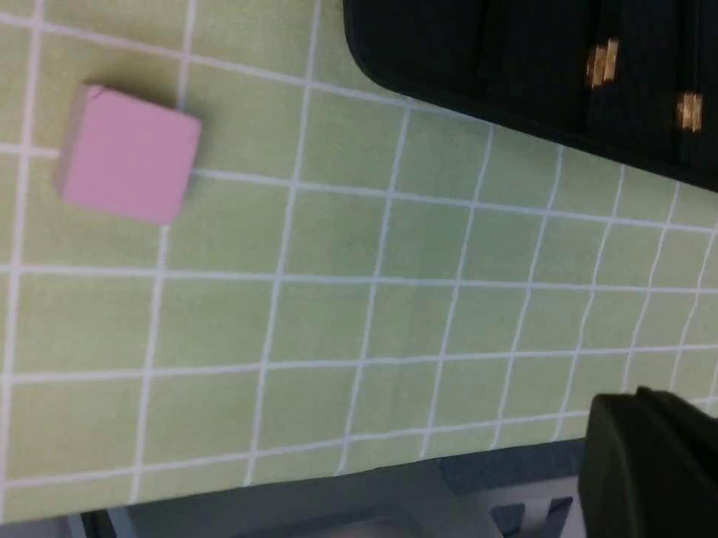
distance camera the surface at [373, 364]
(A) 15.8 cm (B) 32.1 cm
B
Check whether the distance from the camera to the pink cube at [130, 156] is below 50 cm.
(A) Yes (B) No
A
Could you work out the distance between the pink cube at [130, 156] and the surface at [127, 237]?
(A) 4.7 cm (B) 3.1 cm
A
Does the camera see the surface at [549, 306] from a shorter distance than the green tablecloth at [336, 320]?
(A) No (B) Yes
A
